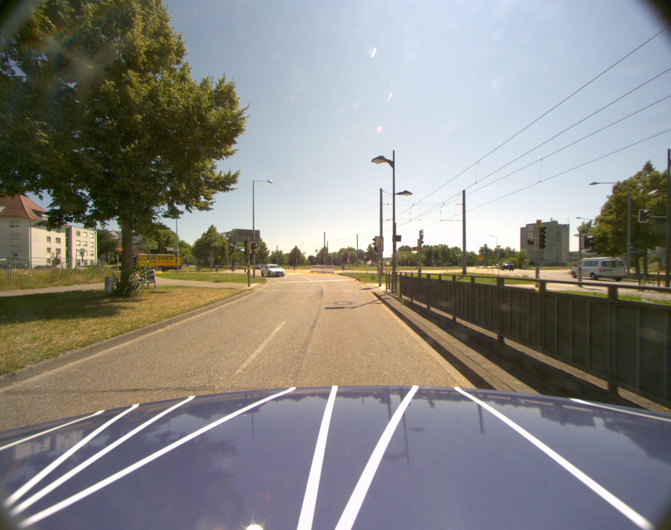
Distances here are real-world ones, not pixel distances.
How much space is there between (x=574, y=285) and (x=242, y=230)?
84.3 ft

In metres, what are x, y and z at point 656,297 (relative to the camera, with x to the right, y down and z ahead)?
(13.54, 1.38, 10.02)

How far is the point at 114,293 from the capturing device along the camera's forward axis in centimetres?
956

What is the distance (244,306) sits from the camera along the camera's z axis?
9.33 metres

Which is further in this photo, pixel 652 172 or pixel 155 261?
pixel 155 261

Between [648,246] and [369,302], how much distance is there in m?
36.4

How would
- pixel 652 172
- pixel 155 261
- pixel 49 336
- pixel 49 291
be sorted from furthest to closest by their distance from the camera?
pixel 155 261 > pixel 652 172 > pixel 49 291 > pixel 49 336

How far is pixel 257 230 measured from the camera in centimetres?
2279

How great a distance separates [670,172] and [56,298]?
50.0 meters

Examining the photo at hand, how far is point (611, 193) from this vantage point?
32.7 m

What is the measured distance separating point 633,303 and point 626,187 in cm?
2885

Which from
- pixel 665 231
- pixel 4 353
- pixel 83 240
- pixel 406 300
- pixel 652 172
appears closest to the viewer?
pixel 4 353

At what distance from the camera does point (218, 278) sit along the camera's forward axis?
79.7 feet

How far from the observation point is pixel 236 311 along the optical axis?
28.3 ft

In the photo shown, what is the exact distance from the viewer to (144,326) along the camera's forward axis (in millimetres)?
5927

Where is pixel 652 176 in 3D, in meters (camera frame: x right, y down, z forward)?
(33.66, -9.34, 25.34)

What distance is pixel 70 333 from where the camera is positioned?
541 centimetres

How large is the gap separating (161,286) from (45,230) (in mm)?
69535

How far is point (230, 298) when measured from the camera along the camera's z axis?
417 inches

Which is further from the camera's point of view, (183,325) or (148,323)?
(183,325)

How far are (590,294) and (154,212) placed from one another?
22029 millimetres

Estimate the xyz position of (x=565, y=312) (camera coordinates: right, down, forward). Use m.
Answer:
(7.09, 1.46, 7.31)

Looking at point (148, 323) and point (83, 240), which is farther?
point (83, 240)
